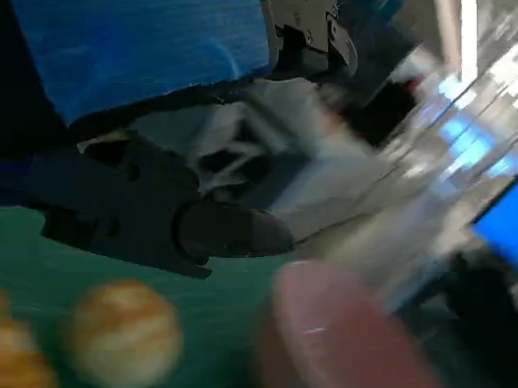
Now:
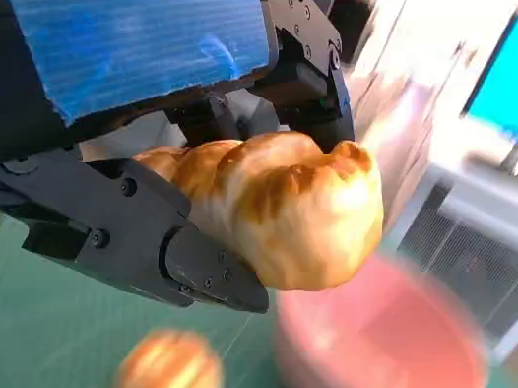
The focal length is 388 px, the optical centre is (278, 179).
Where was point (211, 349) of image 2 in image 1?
[176, 321]
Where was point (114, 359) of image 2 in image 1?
[90, 289]
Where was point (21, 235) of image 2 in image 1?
hidden
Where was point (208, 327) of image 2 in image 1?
[182, 303]
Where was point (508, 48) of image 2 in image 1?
out of view
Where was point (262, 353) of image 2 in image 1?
[223, 348]
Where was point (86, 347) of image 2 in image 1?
[69, 266]
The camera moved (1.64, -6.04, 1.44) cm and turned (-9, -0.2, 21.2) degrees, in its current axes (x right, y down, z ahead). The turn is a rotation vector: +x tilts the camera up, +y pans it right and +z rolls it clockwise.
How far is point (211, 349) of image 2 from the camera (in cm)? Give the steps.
Same point in image 1: (176, 321)
Lens distortion: small
With the camera's turn undone = (176, 321) rotated by (9, 0.2, -21.2) degrees = (227, 281)
Disparity in y = 281 − 349 = -68 px
Pixels from centre = 281 − 179 = 102 px
Depth = (focal length × move down − pixels from centre × move ahead) ÷ disparity = (388 × (-6.04) − 102 × 1.44) ÷ (-68) = (-2343.52 − 146.88) ÷ (-68) = -2490.4 ÷ (-68) = 36.6 cm
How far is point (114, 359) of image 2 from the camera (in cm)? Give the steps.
Same point in image 1: (90, 289)
Lens distortion: small
With the camera's turn undone = (90, 289) rotated by (9, 0.2, -21.2) degrees = (139, 283)
Disparity in y = 283 − 359 = -76 px
Pixels from centre = 283 − 179 = 104 px
Depth = (focal length × move down − pixels from centre × move ahead) ÷ disparity = (388 × (-6.04) − 104 × 1.44) ÷ (-76) = (-2343.52 − 149.76) ÷ (-76) = -2493.28 ÷ (-76) = 32.8 cm
